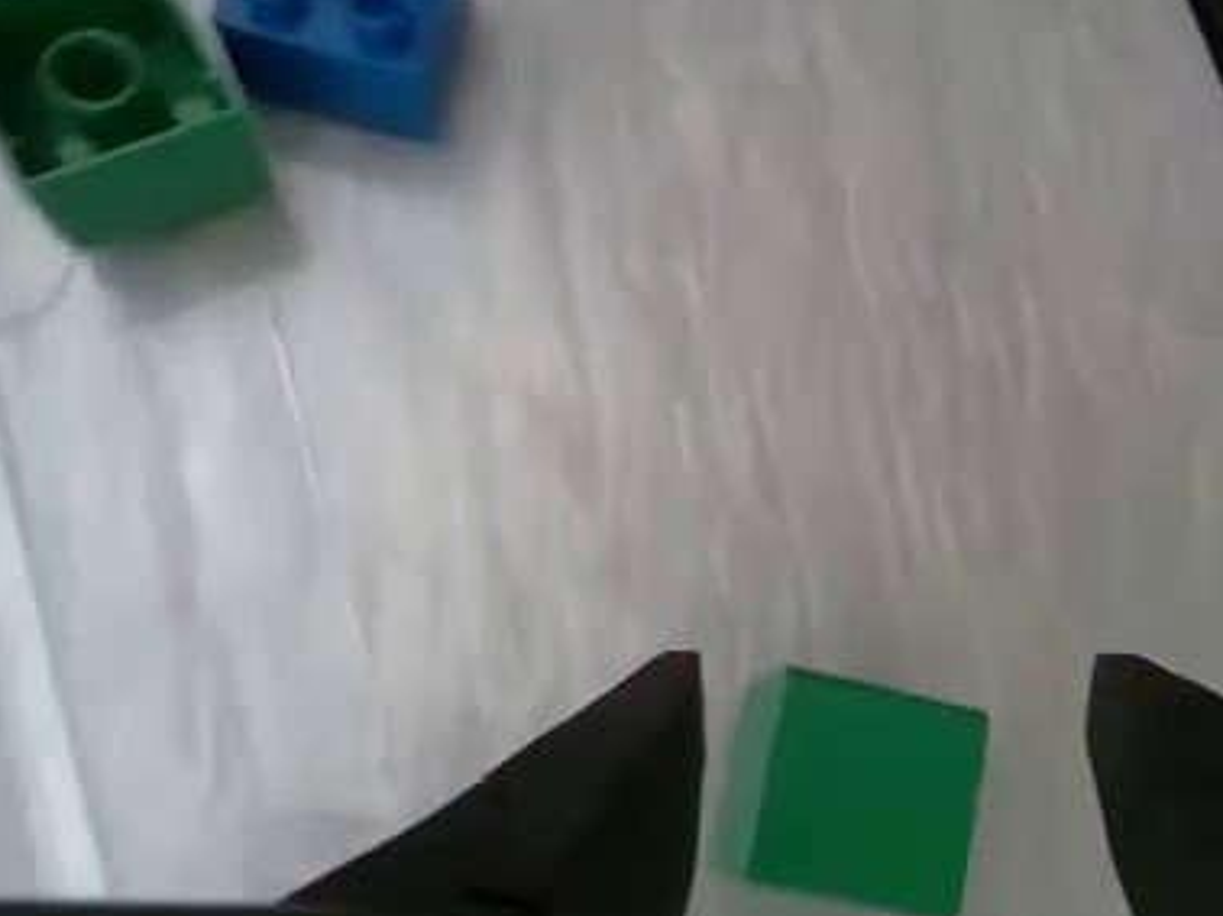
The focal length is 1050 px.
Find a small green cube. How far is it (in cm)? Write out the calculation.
Location: (852, 788)
Edge pixels: (832, 898), (876, 685)
Size in the image = √((876 − 832)² + (898 − 685)²) = 217 px
Actual size ≈ 2.8 cm
Distance from the camera = focal length × actual size / size in the image = 1050 × 2.8 / 217 = 13.5 cm
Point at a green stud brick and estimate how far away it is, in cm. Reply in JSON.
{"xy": [98, 92], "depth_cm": 15.8}
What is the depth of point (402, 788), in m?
0.163
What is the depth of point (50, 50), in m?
0.150
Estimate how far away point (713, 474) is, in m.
0.185
